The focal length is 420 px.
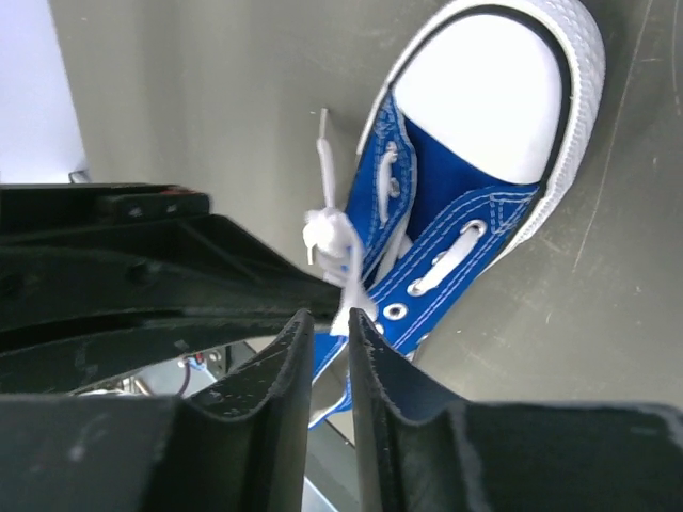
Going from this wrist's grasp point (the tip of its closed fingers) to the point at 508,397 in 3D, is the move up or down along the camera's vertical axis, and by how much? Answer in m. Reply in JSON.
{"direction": "down", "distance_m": 0.060}

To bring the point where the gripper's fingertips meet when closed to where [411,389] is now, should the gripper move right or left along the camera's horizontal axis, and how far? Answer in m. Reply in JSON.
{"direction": "right", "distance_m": 0.017}

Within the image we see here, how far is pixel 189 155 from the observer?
0.376 metres

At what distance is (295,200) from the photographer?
0.985ft

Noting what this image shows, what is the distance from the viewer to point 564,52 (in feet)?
0.419

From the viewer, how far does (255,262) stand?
0.598ft

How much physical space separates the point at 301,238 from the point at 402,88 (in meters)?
0.163

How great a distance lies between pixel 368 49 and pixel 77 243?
16.3cm

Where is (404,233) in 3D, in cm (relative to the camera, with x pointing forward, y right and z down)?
(19.3, 2.9, -1.2)

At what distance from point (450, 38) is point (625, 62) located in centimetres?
6.3

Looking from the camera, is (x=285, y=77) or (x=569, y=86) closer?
(x=569, y=86)

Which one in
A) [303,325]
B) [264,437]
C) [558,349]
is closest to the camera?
[264,437]

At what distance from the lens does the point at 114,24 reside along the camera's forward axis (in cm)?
37.5

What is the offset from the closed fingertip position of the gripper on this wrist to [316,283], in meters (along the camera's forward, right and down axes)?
(0.025, -0.007, -0.010)

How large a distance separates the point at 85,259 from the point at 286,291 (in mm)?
66

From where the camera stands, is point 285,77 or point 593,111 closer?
point 593,111

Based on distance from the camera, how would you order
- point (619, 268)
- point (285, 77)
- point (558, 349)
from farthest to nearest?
1. point (285, 77)
2. point (558, 349)
3. point (619, 268)

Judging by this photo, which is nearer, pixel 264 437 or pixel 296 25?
pixel 264 437

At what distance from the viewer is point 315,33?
232 mm

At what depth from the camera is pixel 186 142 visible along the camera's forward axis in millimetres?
371

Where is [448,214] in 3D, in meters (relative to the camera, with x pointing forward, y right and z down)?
(0.159, 0.041, -0.017)

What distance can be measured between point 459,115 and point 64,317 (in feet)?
0.478

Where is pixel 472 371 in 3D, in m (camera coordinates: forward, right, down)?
(0.251, 0.079, 0.068)

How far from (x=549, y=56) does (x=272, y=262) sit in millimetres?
127

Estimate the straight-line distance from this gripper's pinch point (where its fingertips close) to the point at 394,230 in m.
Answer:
0.058

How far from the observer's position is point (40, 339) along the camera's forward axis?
0.121m

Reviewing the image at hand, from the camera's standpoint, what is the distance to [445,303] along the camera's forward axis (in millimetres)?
188
